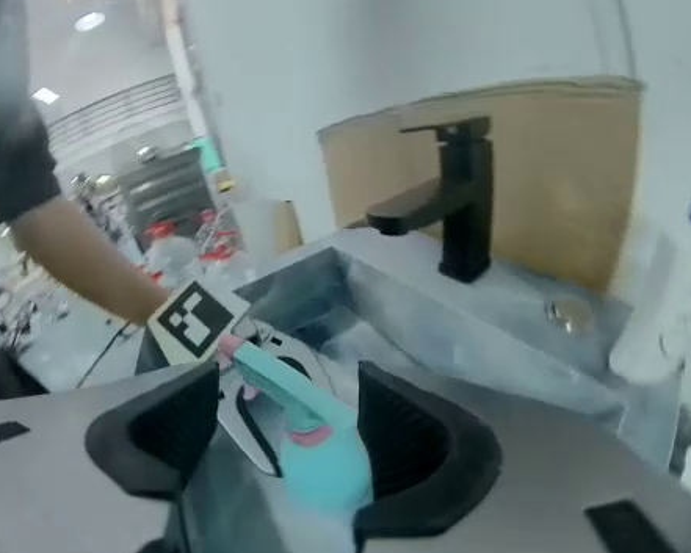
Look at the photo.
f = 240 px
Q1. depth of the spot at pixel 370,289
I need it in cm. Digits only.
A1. 36.8

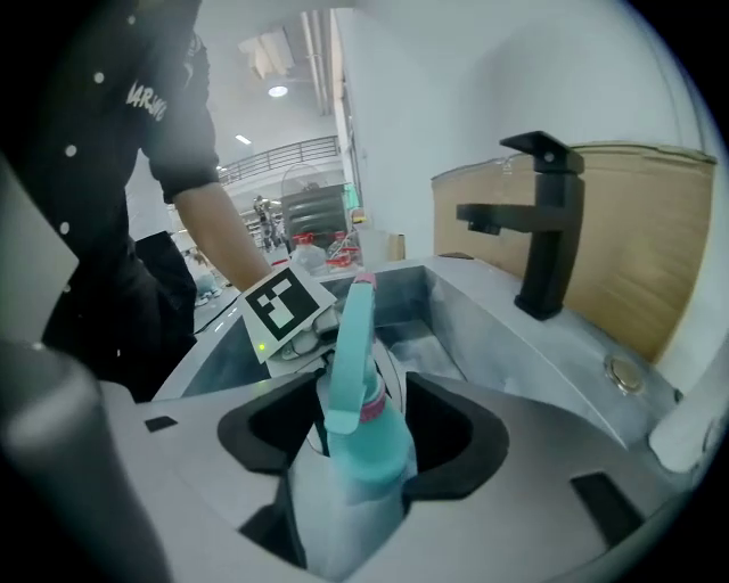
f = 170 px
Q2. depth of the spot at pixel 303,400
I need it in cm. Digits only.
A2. 8.3

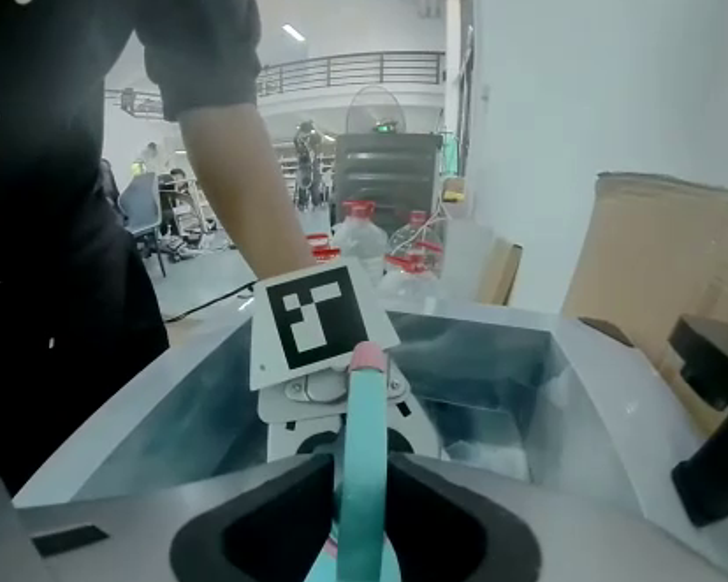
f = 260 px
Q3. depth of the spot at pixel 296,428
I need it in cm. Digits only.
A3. 16.4

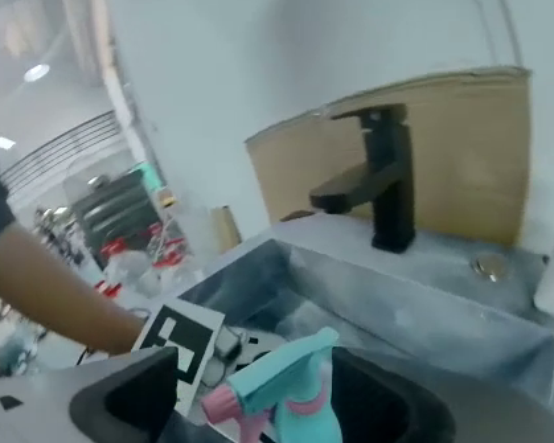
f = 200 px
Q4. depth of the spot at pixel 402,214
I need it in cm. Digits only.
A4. 22.2

